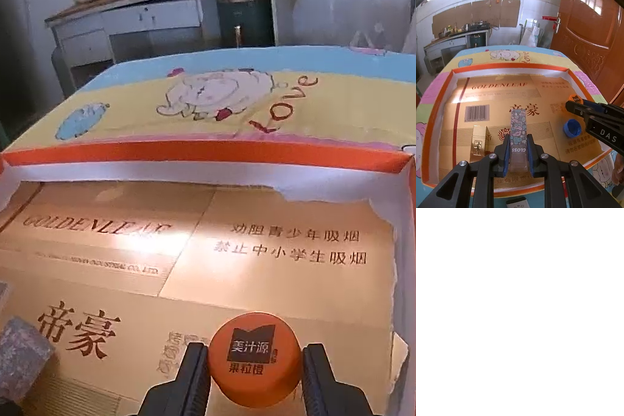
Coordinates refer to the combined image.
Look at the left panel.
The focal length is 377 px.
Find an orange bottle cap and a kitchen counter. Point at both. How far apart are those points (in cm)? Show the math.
Orange bottle cap: pixel (255, 368), depth ≈ 11.0 cm
Kitchen counter: pixel (169, 4), depth ≈ 133.0 cm
Offset in the image plane ≈ 118.7 cm
Depth offset = 133.0 − 11.0 = 122.0 cm
Distance = √(offset in the image plane² + depth offset²) = √(118.7² + 122.0²) = 170.2 cm
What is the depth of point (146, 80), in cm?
38.3
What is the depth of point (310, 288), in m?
0.16
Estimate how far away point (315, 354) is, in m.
0.11
